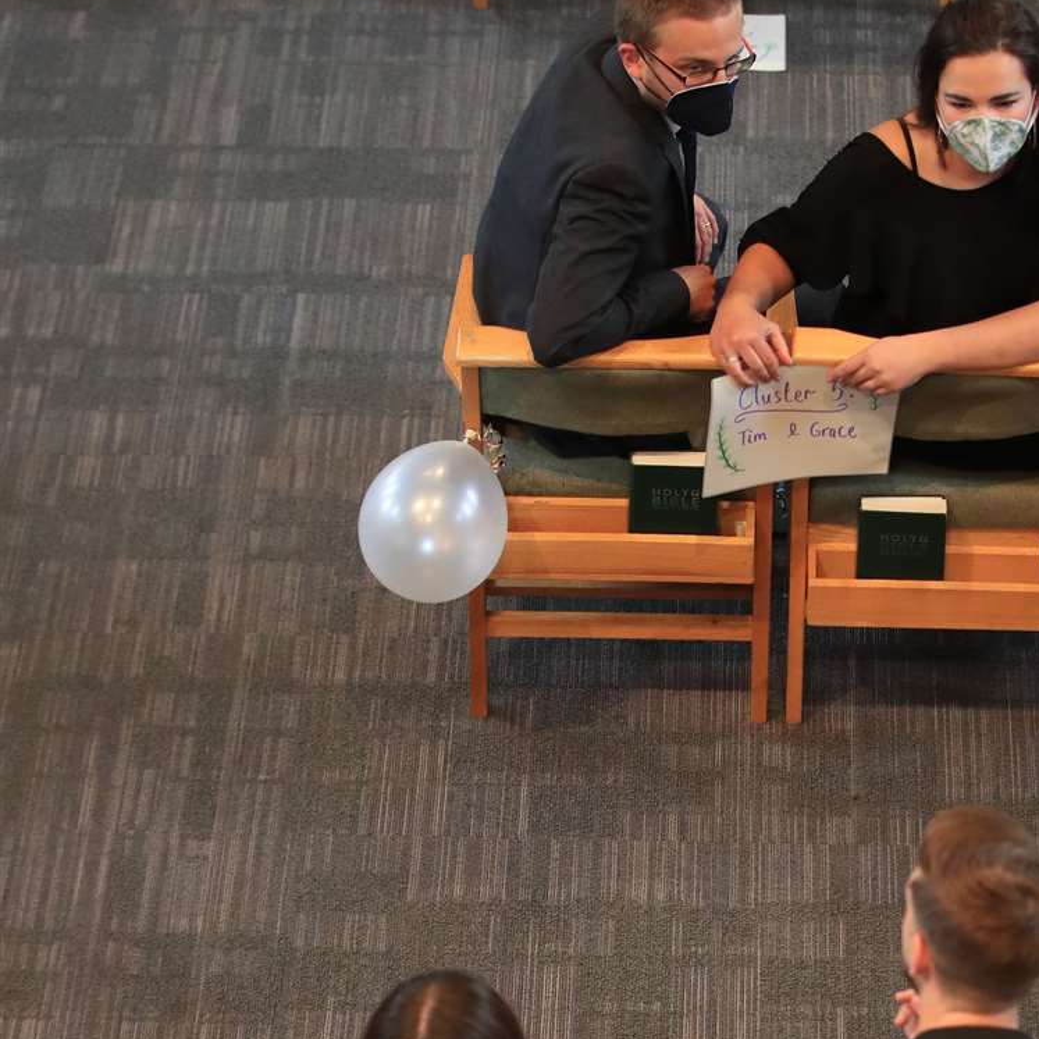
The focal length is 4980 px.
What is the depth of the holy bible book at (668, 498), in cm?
769.1
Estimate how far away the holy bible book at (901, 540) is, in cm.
774.6
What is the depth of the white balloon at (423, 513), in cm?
718.4
